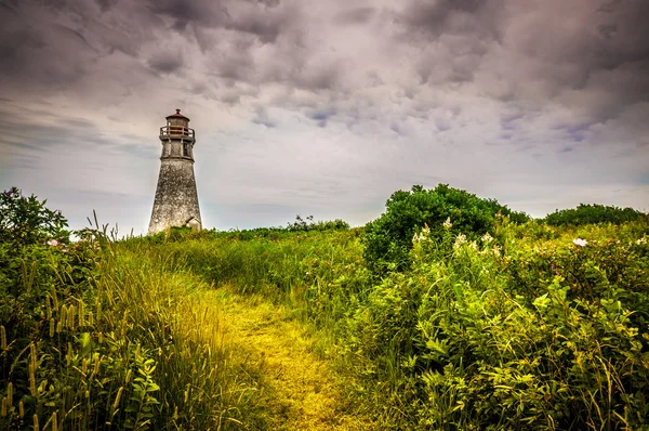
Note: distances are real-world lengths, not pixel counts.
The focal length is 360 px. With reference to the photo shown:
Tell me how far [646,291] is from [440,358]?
5.59ft

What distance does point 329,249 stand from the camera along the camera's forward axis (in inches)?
362

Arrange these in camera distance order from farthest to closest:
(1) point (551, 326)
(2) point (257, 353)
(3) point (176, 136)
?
1. (3) point (176, 136)
2. (2) point (257, 353)
3. (1) point (551, 326)

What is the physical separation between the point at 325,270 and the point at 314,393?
357cm

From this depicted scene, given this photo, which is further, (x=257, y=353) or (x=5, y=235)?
(x=257, y=353)

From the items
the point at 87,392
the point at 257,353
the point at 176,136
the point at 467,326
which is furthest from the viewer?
the point at 176,136

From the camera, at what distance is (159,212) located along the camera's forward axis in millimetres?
27031

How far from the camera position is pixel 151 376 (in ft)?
8.78

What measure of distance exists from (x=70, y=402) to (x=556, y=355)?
3.26m

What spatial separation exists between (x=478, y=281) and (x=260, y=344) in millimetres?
3069

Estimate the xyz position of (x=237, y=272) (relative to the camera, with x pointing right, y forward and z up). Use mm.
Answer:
(-1992, 8125, -1299)

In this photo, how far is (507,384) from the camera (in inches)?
103

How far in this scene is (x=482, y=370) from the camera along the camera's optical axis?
110 inches

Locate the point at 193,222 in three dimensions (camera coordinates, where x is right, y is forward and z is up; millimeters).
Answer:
(-10206, 27578, -546)

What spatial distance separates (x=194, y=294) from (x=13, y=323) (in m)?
3.29

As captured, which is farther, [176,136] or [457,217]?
[176,136]

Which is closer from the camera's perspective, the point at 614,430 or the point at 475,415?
the point at 614,430

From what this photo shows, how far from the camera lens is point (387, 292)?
4.30 m

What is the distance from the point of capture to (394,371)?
3674 mm

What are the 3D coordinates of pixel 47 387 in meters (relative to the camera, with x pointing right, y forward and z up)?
(-1.94, 2.48, -1.20)

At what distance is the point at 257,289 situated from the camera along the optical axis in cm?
747

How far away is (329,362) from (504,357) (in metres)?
2.18

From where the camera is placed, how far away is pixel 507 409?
2697 mm
